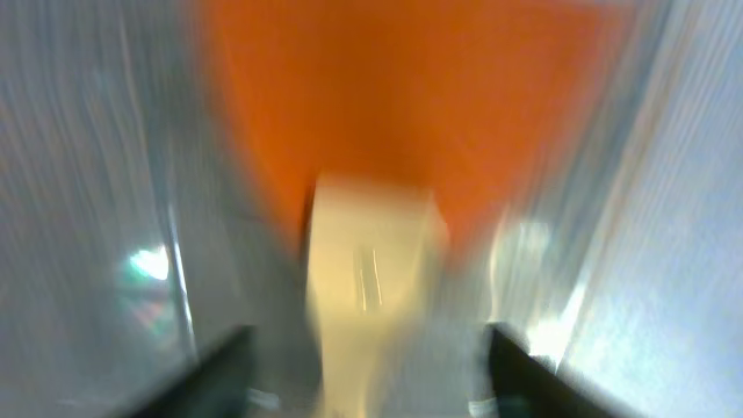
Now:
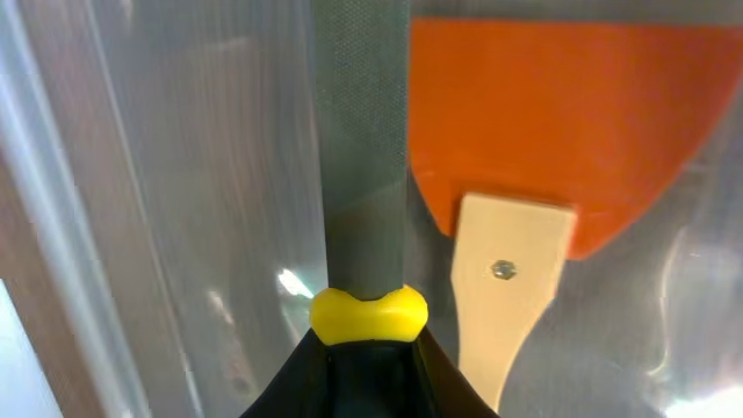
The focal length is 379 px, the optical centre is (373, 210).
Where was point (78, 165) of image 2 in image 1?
out of view
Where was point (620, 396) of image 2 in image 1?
[459, 356]
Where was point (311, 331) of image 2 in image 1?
on the gripper
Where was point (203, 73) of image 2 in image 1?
out of view
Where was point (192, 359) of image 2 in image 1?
out of view
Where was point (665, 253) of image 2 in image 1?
[494, 228]
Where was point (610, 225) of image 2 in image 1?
[450, 204]
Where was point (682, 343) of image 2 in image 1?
[505, 304]
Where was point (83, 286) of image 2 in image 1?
out of view
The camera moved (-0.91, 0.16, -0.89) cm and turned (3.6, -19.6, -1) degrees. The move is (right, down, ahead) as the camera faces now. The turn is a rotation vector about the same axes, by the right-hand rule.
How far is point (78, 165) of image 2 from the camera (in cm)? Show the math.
Same point in image 1: out of view, so can't triangulate
Depth ≈ 20.1 cm
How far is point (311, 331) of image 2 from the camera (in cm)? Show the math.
Same point in image 1: it moves with the camera, so can't triangulate
Depth ≈ 8.6 cm
